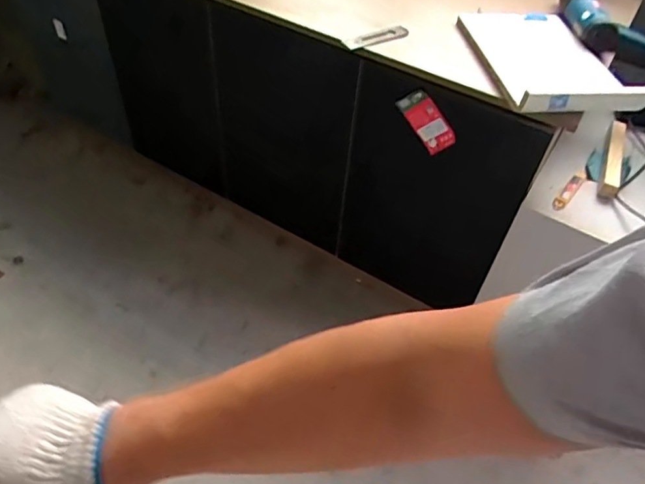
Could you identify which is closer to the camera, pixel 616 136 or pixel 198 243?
pixel 616 136

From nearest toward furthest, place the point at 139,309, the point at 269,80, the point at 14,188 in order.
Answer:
the point at 269,80, the point at 139,309, the point at 14,188

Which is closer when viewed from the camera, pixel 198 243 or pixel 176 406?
pixel 176 406

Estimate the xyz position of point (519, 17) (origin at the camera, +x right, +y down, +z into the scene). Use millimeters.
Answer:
(359, -408, 937)

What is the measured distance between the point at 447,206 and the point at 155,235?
0.84 meters

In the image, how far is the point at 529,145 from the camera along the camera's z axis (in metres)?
1.04

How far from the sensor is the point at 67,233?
1542 mm

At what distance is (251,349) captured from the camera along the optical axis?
1.46 metres

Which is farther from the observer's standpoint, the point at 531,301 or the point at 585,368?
the point at 531,301

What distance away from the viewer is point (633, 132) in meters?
1.03

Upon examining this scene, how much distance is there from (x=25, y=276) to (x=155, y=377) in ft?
1.65

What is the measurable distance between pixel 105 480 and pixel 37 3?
5.318ft

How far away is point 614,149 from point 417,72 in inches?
16.87

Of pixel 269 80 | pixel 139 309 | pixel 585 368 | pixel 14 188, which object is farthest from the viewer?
pixel 14 188

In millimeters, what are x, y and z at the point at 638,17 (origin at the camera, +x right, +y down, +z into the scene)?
(745, -529, 1212)

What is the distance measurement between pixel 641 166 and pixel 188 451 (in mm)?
1063

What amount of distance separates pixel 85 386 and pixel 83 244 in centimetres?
41.4

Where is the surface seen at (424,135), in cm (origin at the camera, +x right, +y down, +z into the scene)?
(20.6, -21.5, 104.1)

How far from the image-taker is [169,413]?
1.174 ft

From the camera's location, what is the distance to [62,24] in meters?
1.52

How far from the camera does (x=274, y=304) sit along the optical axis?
4.925 feet

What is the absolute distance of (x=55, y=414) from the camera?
377mm

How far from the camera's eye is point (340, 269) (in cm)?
147.4
